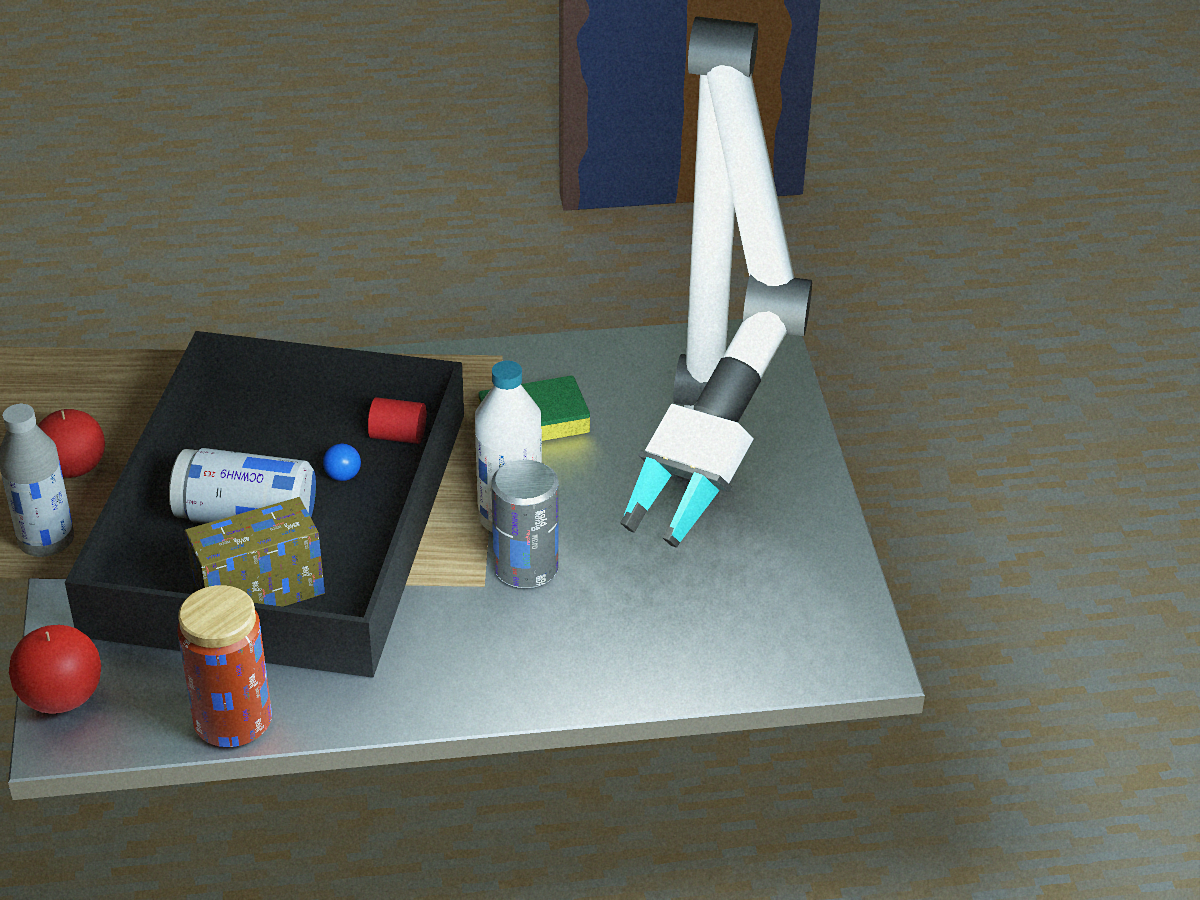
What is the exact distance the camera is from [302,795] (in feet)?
8.923

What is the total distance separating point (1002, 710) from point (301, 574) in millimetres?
1169

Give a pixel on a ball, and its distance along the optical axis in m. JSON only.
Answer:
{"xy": [341, 462], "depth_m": 2.201}

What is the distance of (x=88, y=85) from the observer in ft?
13.229

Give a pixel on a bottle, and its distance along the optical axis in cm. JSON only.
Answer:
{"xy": [34, 485], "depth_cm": 207.7}

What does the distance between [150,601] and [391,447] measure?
36.7cm

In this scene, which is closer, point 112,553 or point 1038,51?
point 112,553

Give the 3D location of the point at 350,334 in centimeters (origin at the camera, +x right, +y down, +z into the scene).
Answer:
(-41.2, -19.1, 345.5)

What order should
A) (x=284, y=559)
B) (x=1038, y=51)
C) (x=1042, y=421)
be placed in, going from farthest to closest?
(x=1038, y=51) → (x=1042, y=421) → (x=284, y=559)

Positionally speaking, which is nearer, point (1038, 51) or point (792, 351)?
point (792, 351)

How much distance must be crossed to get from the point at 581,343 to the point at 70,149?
5.854 feet

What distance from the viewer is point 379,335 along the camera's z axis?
3.453 metres

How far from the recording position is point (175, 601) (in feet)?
6.550

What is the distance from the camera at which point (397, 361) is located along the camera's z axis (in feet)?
7.461

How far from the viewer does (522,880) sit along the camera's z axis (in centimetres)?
262.1

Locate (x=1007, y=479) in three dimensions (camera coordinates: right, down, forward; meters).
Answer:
(0.623, 0.045, 3.203)

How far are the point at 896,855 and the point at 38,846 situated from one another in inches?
42.83

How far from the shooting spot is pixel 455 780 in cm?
274.2

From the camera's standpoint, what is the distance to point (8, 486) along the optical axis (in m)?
2.084
